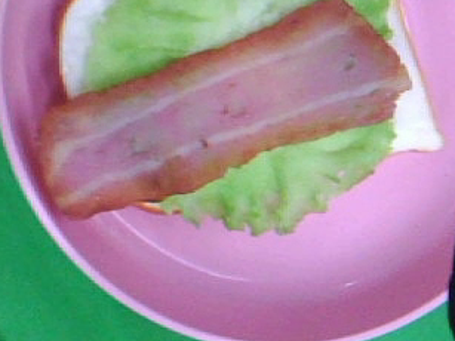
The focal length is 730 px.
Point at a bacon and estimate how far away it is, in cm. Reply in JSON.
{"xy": [148, 138], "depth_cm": 26.1}
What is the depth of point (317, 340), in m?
0.272
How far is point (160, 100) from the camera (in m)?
0.260
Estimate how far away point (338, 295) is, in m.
0.285
